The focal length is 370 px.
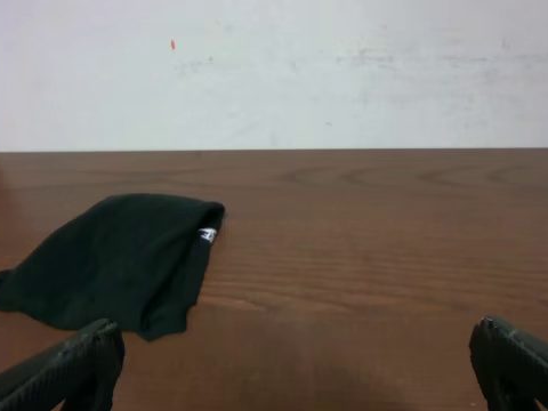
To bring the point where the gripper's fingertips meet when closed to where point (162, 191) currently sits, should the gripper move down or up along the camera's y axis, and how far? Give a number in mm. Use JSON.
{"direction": "up", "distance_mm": 53}

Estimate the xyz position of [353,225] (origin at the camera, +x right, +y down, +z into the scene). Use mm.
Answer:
(91, 23, 421)

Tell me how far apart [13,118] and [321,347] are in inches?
24.89

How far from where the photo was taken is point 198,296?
13.39 inches

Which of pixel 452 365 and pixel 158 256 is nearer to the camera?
pixel 452 365

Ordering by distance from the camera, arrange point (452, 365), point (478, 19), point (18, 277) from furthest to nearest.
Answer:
1. point (478, 19)
2. point (18, 277)
3. point (452, 365)

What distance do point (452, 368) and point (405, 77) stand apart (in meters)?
0.412

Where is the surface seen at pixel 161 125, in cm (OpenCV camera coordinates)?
(-18.0, -12.9, 60.8)

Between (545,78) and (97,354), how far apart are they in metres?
0.644

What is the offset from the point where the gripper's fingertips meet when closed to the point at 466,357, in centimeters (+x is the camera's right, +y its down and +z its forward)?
(13.8, 8.0, 17.1)

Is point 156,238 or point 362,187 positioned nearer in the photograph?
point 156,238

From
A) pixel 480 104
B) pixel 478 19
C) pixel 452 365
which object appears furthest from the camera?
pixel 480 104

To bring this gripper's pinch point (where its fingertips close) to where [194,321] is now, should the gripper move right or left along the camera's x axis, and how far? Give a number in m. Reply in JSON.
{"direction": "left", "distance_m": 0.072}

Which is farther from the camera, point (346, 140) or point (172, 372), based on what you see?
point (346, 140)

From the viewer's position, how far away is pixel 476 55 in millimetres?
503

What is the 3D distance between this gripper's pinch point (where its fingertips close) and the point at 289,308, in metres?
0.232

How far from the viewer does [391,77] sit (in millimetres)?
530

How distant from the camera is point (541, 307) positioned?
30.0cm

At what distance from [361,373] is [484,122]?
464 millimetres

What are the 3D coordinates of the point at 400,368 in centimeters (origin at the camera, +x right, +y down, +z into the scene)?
(9.2, 11.9, 26.3)

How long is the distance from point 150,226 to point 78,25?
0.356m

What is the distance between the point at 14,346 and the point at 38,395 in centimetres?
30.0

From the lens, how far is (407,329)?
29.2 cm

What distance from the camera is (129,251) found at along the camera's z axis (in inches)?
13.82

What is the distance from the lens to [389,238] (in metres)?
0.396

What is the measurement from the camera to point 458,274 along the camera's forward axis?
0.342m

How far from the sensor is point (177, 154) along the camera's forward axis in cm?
61.9
